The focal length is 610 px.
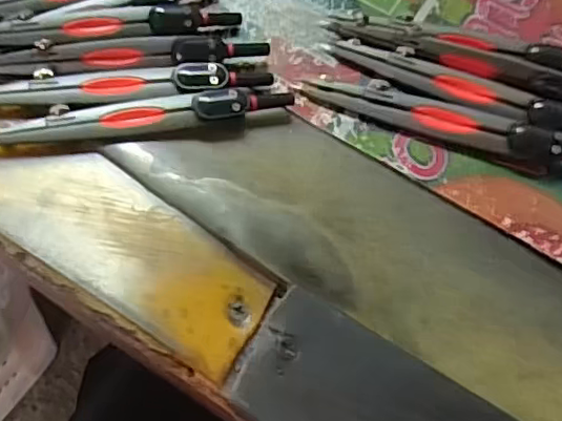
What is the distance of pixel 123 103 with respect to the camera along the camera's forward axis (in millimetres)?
244

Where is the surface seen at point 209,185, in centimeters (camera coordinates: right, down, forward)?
(-2.9, -1.0, 24.4)

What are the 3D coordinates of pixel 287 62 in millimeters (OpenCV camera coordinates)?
(1, -68, 283)

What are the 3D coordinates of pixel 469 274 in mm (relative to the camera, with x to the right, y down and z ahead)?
(69, 24, 259)

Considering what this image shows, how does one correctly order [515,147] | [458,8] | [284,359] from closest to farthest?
[284,359]
[515,147]
[458,8]

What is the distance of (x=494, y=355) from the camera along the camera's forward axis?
0.249 metres

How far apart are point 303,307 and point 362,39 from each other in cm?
13.3

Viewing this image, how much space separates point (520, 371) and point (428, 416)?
0.151 feet

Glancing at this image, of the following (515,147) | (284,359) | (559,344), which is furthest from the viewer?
(515,147)

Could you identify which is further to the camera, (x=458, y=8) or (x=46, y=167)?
(x=458, y=8)

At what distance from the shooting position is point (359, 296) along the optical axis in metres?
0.243

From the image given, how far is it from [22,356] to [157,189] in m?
0.568

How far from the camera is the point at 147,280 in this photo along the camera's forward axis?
223 millimetres

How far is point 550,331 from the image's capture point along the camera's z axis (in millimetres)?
258

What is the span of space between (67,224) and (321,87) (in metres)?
0.127

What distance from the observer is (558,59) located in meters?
0.297

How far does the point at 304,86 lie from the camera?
277 mm

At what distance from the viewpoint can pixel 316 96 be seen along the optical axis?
0.277m

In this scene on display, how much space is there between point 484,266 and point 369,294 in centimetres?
4.9

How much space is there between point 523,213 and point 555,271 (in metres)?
0.025

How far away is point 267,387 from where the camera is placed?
0.213m

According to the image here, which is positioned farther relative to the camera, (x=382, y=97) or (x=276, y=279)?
(x=382, y=97)
